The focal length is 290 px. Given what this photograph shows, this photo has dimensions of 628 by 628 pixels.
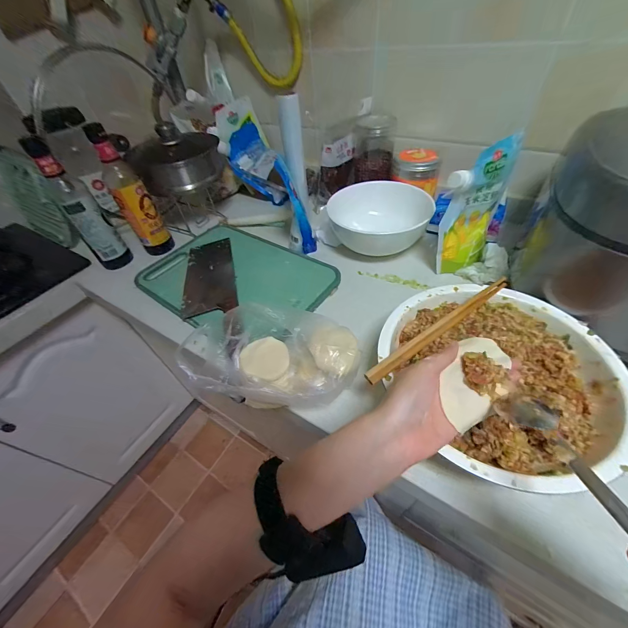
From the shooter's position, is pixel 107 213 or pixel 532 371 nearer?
pixel 532 371

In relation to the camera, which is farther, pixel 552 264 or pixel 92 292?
pixel 92 292

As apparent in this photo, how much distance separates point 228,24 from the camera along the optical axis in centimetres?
65.2

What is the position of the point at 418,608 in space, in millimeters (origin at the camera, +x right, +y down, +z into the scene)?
(157, 442, 432)

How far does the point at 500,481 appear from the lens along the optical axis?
0.24 meters

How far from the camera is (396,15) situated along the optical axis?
0.51 metres

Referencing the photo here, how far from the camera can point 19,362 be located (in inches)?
22.41

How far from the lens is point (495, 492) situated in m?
0.30

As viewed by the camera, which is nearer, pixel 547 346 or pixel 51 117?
pixel 547 346

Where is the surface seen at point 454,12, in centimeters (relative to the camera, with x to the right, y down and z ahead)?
(24.0, -51.4, 49.1)

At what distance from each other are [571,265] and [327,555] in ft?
1.37

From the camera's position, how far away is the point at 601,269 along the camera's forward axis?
0.34 metres

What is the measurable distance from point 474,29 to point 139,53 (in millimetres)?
912

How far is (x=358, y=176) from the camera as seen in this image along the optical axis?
0.66m

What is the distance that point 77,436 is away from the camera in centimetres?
75.0

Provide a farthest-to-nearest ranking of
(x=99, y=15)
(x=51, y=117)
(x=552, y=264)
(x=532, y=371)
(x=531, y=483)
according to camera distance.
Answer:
1. (x=99, y=15)
2. (x=51, y=117)
3. (x=552, y=264)
4. (x=532, y=371)
5. (x=531, y=483)

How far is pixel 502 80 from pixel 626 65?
0.17 meters

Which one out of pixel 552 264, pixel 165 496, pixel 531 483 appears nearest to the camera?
pixel 531 483

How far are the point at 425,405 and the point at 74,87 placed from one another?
994mm

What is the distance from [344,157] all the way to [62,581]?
4.501 ft

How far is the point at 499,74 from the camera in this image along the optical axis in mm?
519

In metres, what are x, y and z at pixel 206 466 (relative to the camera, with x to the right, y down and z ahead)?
(-0.410, 0.581, 1.099)

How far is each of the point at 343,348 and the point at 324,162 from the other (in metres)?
0.46
